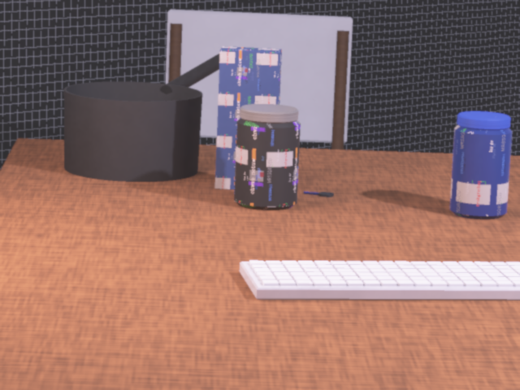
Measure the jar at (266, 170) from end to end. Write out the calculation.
Actual span ≈ 14.3 cm
Opposite edges: (265, 210), (269, 104)
Span in the image = √((269 − 265)² + (210 − 104)²) = 106 px
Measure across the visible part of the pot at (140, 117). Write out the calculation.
Actual span ≈ 19.5 cm
Opposite edges: (64, 117), (201, 117)
Span in the image = 201 − 64 = 137 px
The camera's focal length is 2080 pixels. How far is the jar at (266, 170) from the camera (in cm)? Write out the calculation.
Distance from the camera = focal length × actual span / span in the image = 2080 × 14.3 / 106 = 280.6 cm
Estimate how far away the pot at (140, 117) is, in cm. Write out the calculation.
Distance from the camera = focal length × actual span / span in the image = 2080 × 19.5 / 137 = 296.1 cm
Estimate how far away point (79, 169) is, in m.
2.950
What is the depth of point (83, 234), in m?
2.567
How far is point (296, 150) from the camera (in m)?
2.766
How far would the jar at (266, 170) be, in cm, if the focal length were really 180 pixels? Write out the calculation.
Distance from the camera = focal length × actual span / span in the image = 180 × 14.3 / 106 = 24.3 cm
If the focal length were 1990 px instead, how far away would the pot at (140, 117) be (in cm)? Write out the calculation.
Distance from the camera = focal length × actual span / span in the image = 1990 × 19.5 / 137 = 283.2 cm
